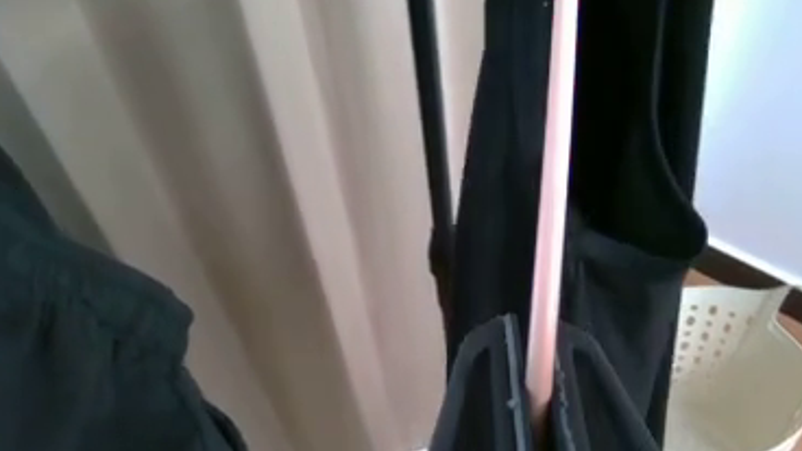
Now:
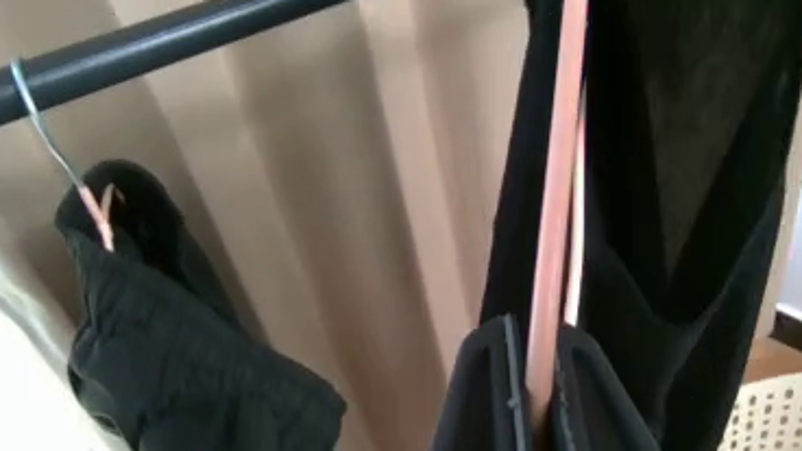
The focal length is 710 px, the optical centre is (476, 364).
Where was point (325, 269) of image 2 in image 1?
[183, 170]
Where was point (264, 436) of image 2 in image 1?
[88, 352]
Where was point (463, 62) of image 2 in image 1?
out of view
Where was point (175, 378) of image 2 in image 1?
out of view
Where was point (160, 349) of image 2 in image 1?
out of view
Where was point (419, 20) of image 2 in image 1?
out of view
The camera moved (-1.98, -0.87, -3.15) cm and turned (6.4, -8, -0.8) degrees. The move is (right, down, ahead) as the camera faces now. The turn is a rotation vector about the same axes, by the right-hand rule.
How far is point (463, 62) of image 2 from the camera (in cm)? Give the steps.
Match in image 1: out of view, so can't triangulate
Depth ≈ 73.1 cm
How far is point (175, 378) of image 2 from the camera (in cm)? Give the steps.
Match in image 1: out of view, so can't triangulate
Depth ≈ 34.6 cm
